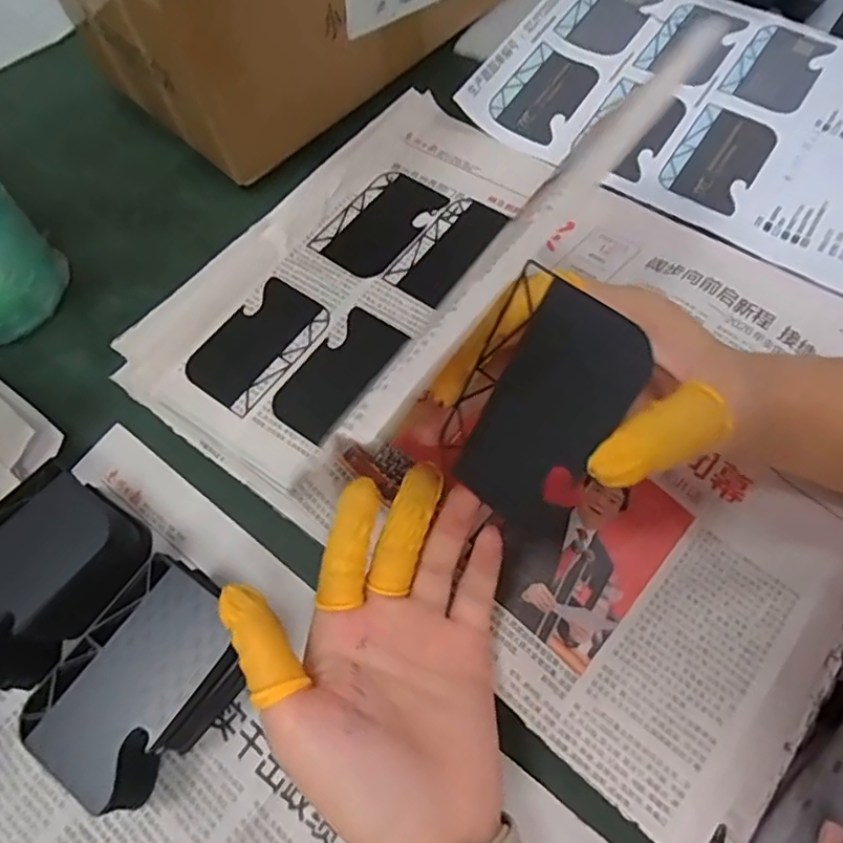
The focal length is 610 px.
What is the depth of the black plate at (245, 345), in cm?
36.1
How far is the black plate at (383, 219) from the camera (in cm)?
40.1
